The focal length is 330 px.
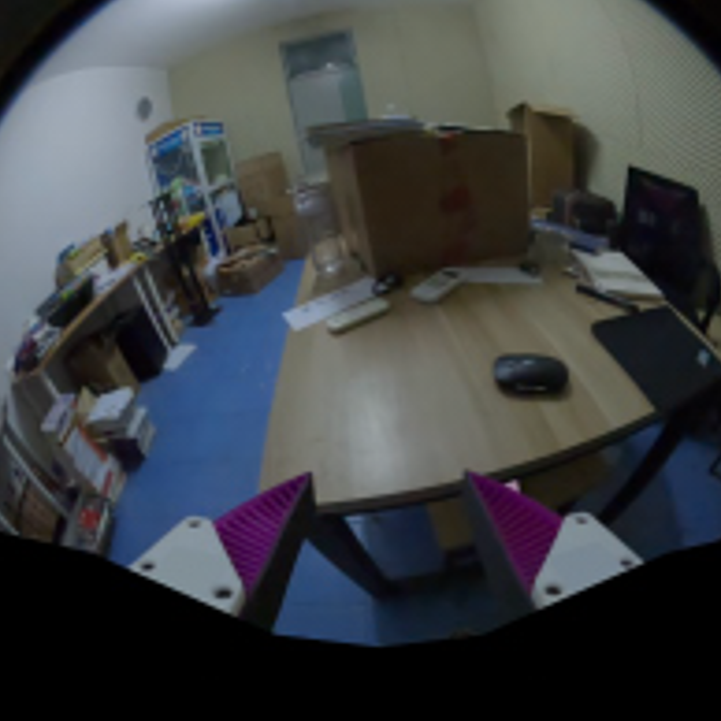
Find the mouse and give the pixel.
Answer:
(529, 373)

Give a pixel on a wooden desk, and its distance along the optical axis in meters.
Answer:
(392, 403), 0.406 meters

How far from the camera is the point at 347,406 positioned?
0.418m

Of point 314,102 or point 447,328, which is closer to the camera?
point 447,328

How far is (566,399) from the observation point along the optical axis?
0.344 m

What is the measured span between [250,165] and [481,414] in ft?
11.139

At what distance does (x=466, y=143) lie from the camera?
0.531 m

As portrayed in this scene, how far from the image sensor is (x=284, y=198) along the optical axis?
2.937 m

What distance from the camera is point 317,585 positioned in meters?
0.821

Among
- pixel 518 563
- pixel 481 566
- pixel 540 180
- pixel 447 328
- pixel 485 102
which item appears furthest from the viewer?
pixel 485 102

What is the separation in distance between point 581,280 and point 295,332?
1.974 feet

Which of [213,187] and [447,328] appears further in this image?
[213,187]

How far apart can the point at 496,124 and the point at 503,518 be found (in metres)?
4.348

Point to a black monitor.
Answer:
(667, 243)

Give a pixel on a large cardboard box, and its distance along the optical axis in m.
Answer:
(429, 198), 0.597 m

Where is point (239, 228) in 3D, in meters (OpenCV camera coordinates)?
(-1.221, -1.301, 2.901)

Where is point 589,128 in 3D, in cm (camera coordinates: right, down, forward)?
(161.5, -167.3, 139.4)

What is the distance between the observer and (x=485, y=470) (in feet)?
0.995

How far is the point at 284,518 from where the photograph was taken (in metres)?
0.112

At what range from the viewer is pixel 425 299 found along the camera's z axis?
576mm

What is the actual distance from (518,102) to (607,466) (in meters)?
3.504
